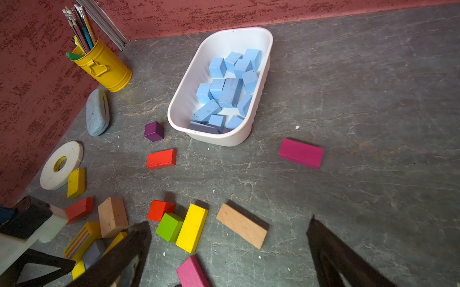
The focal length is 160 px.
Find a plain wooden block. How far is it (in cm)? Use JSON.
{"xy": [230, 217], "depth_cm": 24.4}
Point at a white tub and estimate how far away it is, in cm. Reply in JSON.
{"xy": [235, 40], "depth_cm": 36.7}
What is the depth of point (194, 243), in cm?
24.5
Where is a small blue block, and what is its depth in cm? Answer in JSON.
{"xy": [232, 58], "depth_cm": 36.6}
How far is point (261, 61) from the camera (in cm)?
36.6
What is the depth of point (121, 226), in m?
0.29
